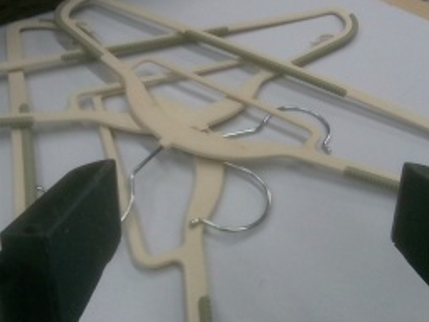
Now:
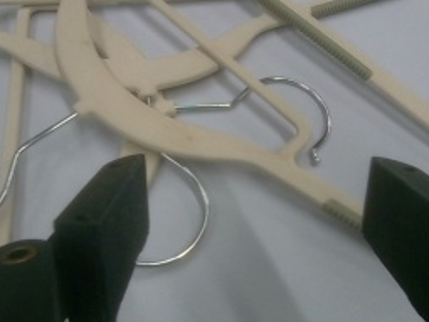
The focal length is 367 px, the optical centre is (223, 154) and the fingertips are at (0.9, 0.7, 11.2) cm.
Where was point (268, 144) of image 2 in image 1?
[293, 144]
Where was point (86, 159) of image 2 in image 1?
[172, 179]
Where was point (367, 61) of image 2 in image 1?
[340, 84]
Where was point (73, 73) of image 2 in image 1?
[151, 123]
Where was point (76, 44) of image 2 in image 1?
[146, 107]
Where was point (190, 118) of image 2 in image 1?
[235, 140]
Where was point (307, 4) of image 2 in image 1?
[288, 59]
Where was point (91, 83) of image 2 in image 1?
[166, 127]
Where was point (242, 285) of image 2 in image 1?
[306, 235]
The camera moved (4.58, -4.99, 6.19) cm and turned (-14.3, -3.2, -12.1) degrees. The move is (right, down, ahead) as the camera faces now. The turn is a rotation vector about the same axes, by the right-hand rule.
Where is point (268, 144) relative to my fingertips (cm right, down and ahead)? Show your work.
In image 1: (293, 144)
Lens distortion: small
Corrected for the turn = (293, 144) rotated by (14.3, 3.2, 12.1) degrees = (328, 68)
Shift in y = 68 - 144 = -76 px
Pixels from centre = 68 - 154 = -86 px
Depth = (focal length * move down - pixels from centre * move ahead) / shift = (367 * (-4.99) - (-86) * 6.19) / (-76) = (-1831.33 - (-532.34)) / (-76) = -1298.99 / (-76) = 17.1 cm
Right of the camera = (x - centre x) * depth / focal length = (268 - 223) * 17.1 / 367 = 2.1 cm
Down from the camera = (y - centre y) * depth / focal length = (144 - 154) * 17.1 / 367 = -0.5 cm
From the fingertips = (right, down, depth) - fingertips = (2.1, -0.5, 17.1) - (0.9, 0.7, 11.2) = (1.2, -1.2, 5.9) cm
Would the fingertips close on that exact spot? no
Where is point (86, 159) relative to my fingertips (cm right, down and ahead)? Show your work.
In image 1: (172, 179)
Lens distortion: small
Corrected for the turn = (172, 179) rotated by (14.3, 3.2, 12.1) degrees = (198, 78)
Shift in x = 198 - 86 = 112 px
Pixels from centre = 198 - 223 = -25 px
Depth = (focal length * move right - pixels from centre * move ahead) / shift = (367 * 4.58 - (-25) * 6.19) / 112 = (1680.86 - (-154.75)) / 112 = 1835.61 / 112 = 16.4 cm
Right of the camera = (x - centre x) * depth / focal length = (86 - 223) * 16.4 / 367 = -6.1 cm
Down from the camera = (y - centre y) * depth / focal length = (159 - 154) * 16.4 / 367 = 0.2 cm
From the fingertips = (right, down, depth) - fingertips = (-6.1, 0.2, 16.4) - (0.9, 0.7, 11.2) = (-7.0, -0.5, 5.2) cm
Would the fingertips close on that exact spot? no
